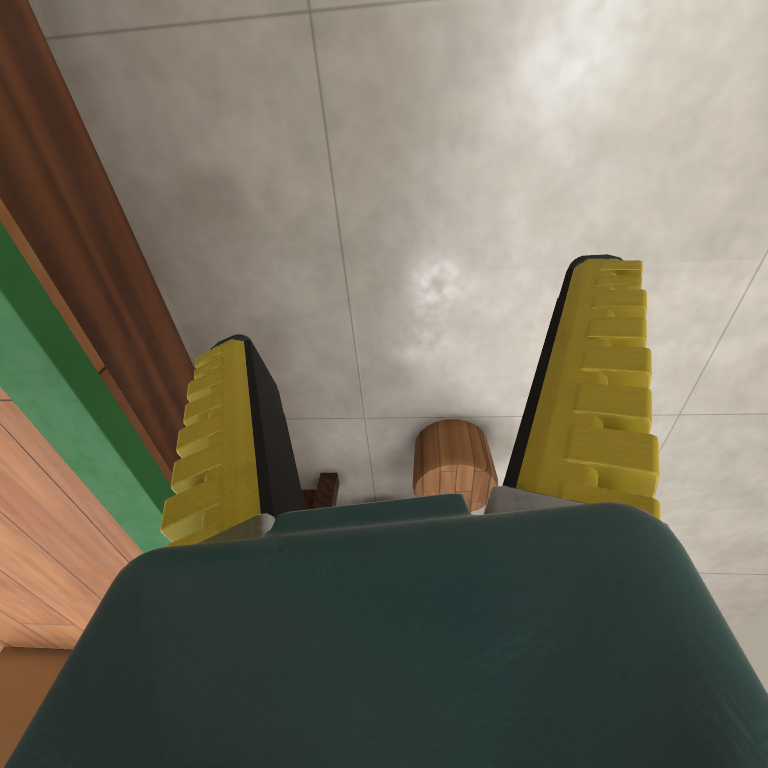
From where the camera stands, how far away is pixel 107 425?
0.40 meters

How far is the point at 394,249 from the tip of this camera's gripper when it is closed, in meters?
1.08

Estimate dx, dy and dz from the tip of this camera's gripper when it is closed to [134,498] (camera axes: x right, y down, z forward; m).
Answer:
(-0.304, 0.154, 0.325)

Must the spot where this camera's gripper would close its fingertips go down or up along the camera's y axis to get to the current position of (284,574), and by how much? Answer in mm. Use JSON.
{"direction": "down", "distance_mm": 42}

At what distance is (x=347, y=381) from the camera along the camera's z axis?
4.815 feet

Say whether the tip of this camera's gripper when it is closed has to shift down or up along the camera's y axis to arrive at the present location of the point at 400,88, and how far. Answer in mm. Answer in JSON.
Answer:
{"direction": "up", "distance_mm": 675}

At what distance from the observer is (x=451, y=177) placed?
102.4cm

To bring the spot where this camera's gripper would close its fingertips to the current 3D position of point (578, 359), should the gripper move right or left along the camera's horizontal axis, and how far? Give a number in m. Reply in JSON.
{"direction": "right", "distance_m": 0.034}

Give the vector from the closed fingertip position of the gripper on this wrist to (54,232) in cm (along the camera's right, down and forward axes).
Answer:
(-37.2, -15.0, 29.3)

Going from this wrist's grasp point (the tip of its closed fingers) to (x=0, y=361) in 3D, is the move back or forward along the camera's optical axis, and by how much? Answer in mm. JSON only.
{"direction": "forward", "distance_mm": 205}

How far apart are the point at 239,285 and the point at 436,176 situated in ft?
2.23

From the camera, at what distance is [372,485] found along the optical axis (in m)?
1.85

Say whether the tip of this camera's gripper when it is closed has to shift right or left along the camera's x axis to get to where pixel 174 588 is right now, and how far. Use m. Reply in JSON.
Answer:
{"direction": "left", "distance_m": 0.035}

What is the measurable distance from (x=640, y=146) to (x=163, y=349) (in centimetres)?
116.3

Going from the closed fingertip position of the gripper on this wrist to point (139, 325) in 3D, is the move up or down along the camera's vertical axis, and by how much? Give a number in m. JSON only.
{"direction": "up", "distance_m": 0.066}

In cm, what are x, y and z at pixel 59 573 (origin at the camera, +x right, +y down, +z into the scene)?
(-56.8, 33.2, 68.3)

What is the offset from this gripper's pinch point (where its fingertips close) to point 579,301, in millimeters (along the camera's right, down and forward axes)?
(42, -3, -40)

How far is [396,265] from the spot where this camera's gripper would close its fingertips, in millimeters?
1095

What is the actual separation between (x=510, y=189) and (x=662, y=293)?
0.58 metres

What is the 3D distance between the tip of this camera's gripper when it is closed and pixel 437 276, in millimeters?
1110
